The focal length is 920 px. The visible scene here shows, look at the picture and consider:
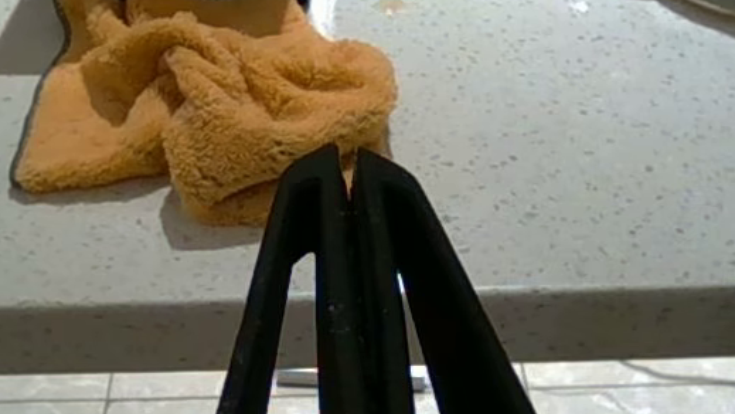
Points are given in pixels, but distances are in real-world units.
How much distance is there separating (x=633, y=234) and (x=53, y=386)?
1.169 meters

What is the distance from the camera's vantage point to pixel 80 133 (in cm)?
37.8

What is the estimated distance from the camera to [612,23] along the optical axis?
0.460 metres

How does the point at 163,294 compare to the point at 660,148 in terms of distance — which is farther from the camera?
the point at 660,148

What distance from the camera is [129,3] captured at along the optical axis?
1.390 ft

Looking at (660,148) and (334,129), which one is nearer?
(334,129)

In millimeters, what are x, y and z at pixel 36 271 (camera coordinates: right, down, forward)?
(-124, 24, 331)

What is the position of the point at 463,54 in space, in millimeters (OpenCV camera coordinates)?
(43, -71, 439)

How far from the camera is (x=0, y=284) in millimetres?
325

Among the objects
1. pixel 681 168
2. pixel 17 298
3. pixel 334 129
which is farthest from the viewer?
pixel 681 168

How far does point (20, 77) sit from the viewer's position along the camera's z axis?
1.399 ft

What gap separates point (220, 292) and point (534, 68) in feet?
0.626

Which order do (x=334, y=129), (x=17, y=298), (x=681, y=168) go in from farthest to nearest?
1. (x=681, y=168)
2. (x=334, y=129)
3. (x=17, y=298)

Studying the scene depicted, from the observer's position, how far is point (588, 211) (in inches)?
14.12

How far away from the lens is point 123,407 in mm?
1316

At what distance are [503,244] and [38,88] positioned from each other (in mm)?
224

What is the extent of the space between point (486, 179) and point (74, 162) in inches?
6.46

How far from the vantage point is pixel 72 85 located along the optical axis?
15.88 inches

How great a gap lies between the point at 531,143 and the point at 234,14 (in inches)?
5.95

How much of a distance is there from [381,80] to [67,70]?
0.503 feet

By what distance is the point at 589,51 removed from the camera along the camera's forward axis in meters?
0.441

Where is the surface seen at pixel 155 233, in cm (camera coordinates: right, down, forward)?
(-8.2, 1.0, 34.6)

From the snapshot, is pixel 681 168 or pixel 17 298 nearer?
pixel 17 298
